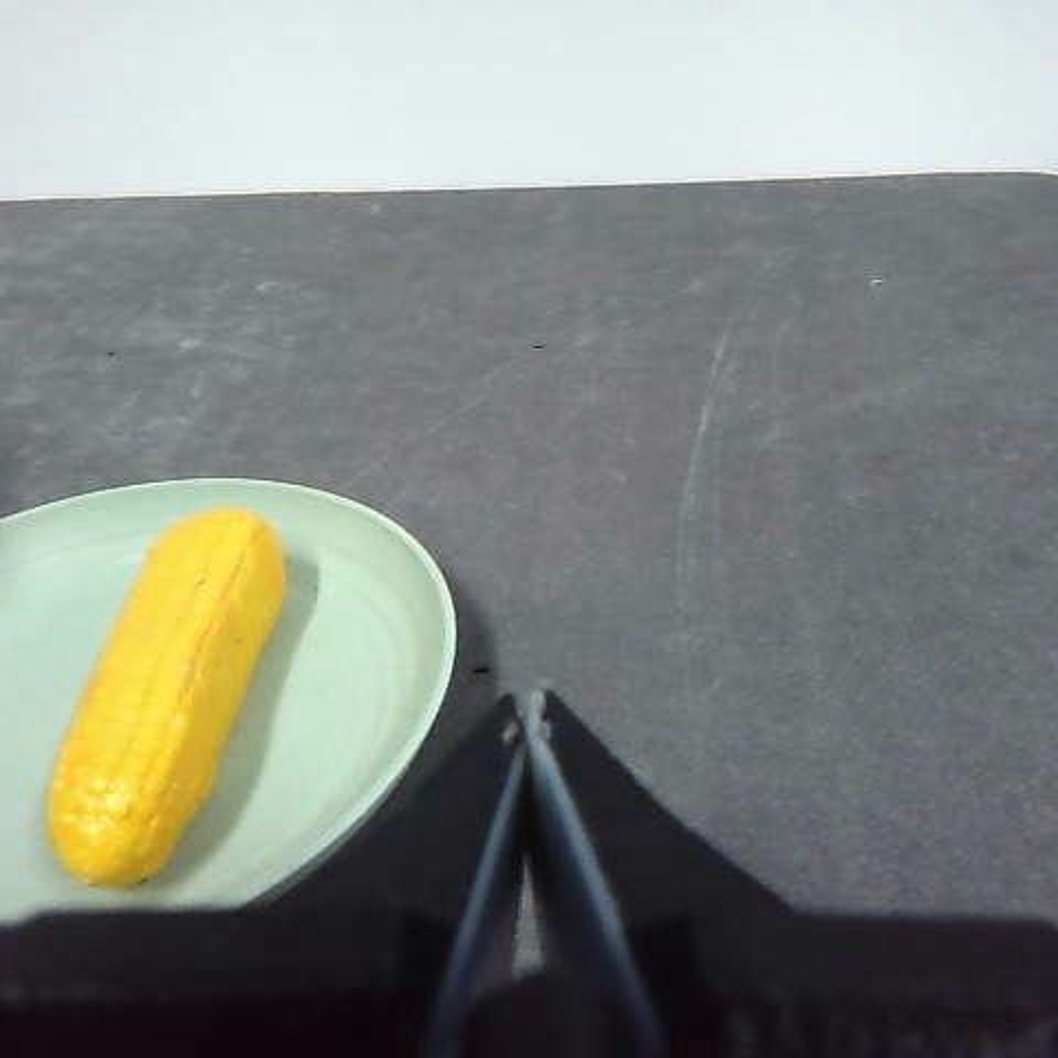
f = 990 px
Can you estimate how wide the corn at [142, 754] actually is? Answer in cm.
3.8 cm
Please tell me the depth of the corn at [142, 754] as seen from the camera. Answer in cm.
23.8 cm
